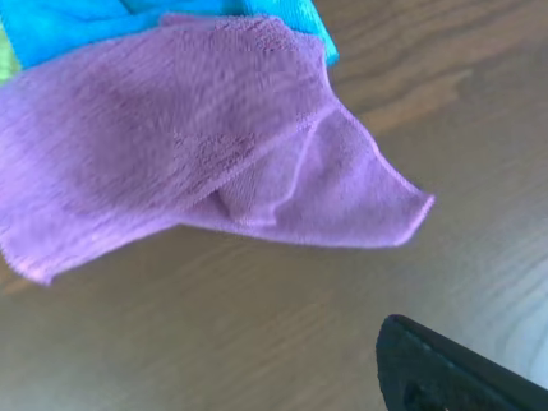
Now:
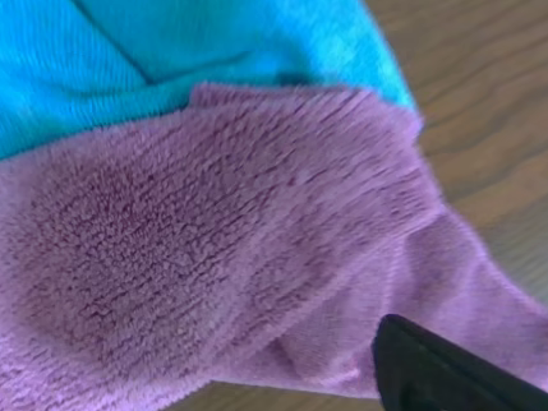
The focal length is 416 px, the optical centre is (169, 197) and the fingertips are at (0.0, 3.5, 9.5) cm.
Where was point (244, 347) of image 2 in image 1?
[194, 195]
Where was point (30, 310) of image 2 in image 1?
[51, 163]
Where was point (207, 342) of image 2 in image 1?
[167, 185]
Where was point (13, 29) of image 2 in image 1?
out of view
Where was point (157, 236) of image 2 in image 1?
[135, 109]
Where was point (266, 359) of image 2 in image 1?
[210, 208]
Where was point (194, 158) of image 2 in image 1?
[158, 59]
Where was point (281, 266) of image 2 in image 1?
[219, 139]
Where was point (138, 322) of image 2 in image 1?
[122, 167]
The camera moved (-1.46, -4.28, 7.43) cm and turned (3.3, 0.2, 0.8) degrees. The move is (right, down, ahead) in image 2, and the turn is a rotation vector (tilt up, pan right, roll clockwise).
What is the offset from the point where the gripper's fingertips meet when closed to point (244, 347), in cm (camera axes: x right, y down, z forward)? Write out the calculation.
In image 1: (194, 195)
Lens distortion: small
Without the rotation = (194, 195) rotated by (-3.3, -0.2, -0.8) degrees = (193, 219)
Parallax in y = 219 - 347 = -128 px
Pixels from centre = 219 - 197 = 22 px
Depth = (focal length * move down - pixels from centre * move ahead) / parallax = (416 * (-4.28) - 22 * 7.43) / (-128) = (-1780.48 - 163.46) / (-128) = -1943.94 / (-128) = 15.2 cm
Right of the camera = (x - centre x) * depth / focal length = (244 - 169) * 15.2 / 416 = 2.7 cm
Down from the camera = (y - centre y) * depth / focal length = (347 - 197) * 15.2 / 416 = 5.5 cm
Offset = (right, down, depth) - fingertips = (2.7, 5.5, 15.2) - (0.0, 3.5, 9.5) = (2.7, 2.0, 5.7) cm
Is that point where the fingertips would close? no
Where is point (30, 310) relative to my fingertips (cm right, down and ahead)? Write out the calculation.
In image 1: (51, 163)
Lens distortion: small
Without the rotation = (51, 163) rotated by (-3.3, -0.2, -0.8) degrees = (49, 189)
Parallax in y = 189 - 310 = -121 px
Pixels from centre = 189 - 197 = -8 px
Depth = (focal length * move down - pixels from centre * move ahead) / parallax = (416 * (-4.28) - (-8) * 7.43) / (-121) = (-1780.48 - (-59.44)) / (-121) = -1721.04 / (-121) = 14.2 cm
Right of the camera = (x - centre x) * depth / focal length = (30 - 169) * 14.2 / 416 = -4.7 cm
Down from the camera = (y - centre y) * depth / focal length = (310 - 197) * 14.2 / 416 = 3.9 cm
Offset = (right, down, depth) - fingertips = (-4.7, 3.9, 14.2) - (0.0, 3.5, 9.5) = (-4.7, 0.4, 4.7) cm
Is that point where the fingertips would close? no
